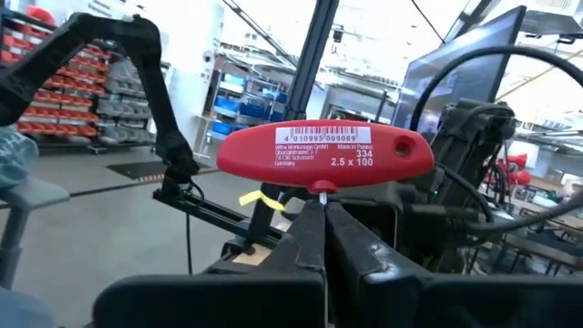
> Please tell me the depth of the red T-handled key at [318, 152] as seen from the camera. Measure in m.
I'd say 0.112 meters.
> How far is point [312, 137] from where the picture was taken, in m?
Its depth is about 0.114 meters.
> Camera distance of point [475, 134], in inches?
It's 13.6 inches away.
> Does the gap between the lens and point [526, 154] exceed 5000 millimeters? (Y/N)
N.
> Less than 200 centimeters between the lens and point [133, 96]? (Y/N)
N.
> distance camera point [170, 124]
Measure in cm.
It's 70.8 centimeters away.
